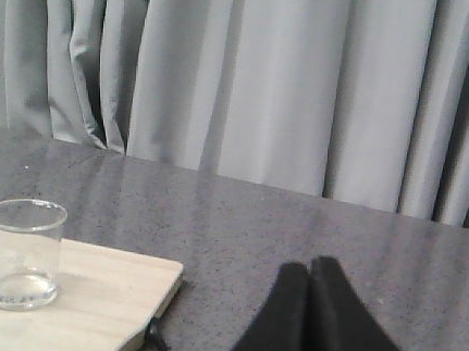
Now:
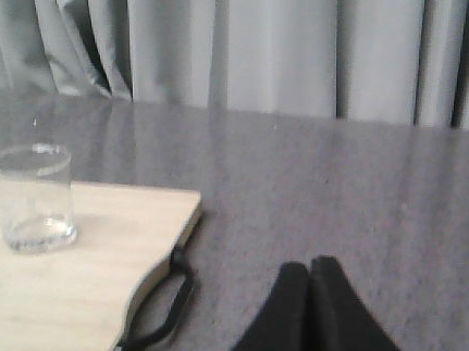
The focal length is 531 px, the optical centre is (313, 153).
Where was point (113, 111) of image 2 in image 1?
[105, 164]
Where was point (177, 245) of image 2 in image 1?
[155, 316]
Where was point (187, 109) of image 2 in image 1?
[178, 171]
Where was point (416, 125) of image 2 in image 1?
[398, 214]
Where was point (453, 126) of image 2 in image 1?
[433, 220]
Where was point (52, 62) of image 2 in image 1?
[53, 107]
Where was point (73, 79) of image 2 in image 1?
[70, 127]
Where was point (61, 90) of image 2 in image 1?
[56, 136]
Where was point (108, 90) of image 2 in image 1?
[103, 142]
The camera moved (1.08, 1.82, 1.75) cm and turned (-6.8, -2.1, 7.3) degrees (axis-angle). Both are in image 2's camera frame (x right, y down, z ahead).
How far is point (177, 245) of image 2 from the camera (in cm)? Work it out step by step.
In image 1: (155, 316)
Lens distortion: small
With the camera's turn undone = (155, 316) rotated by (6.8, 2.1, -7.3) degrees = (197, 265)
Disparity in x = 197 - 177 = 20 px
Pixels from centre = 197 - 313 = -116 px
Depth = (focal length * move right - pixels from centre * move ahead) / disparity = (531 * 1.08 - (-116) * 1.75) / 20 = (573.48 - (-203)) / 20 = 776.48 / 20 = 38.8 cm
